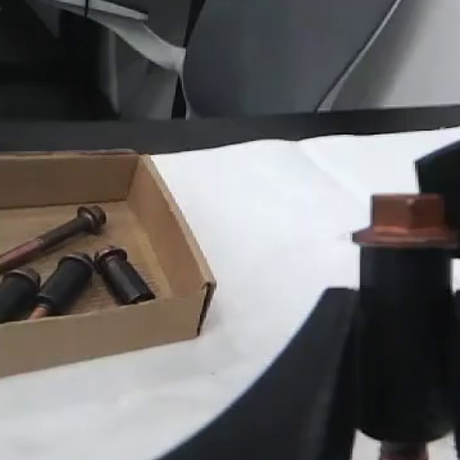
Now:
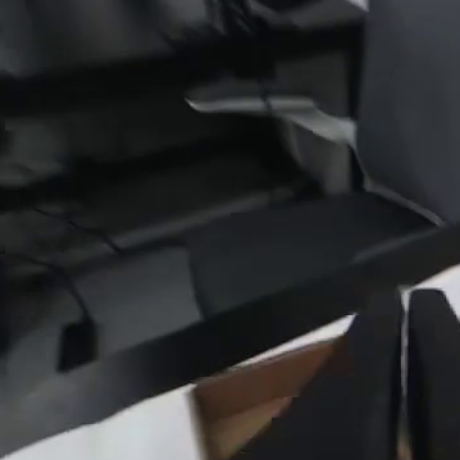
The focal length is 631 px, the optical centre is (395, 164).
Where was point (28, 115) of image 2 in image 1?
out of view
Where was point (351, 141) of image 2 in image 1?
[179, 67]
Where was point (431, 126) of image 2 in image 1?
[270, 54]
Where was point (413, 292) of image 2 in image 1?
on the gripper
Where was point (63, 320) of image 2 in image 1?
out of view
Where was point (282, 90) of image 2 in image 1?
out of view
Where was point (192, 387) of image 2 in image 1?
out of view
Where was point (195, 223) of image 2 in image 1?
out of view
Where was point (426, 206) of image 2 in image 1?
hidden
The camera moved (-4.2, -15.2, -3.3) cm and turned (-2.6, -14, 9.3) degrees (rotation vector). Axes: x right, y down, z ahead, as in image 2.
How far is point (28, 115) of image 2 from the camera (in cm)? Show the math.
Same point in image 1: out of view, so can't triangulate
Estimated depth ≈ 113.0 cm
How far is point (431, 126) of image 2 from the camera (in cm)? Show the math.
Same point in image 1: (270, 54)
Lens distortion: small
Without the rotation = (270, 54) rotated by (2.6, 14, -9.3) degrees = (407, 36)
Disparity in y = 36 - 126 = -90 px
Pixels from centre = 36 - 164 = -128 px
Depth = (focal length * move down - pixels from centre * move ahead) / disparity = (631 * (-15.2) - (-128) * (-3.3)) / (-90) = (-9591.2 - 422.4) / (-90) = -10013.6 / (-90) = 111.3 cm
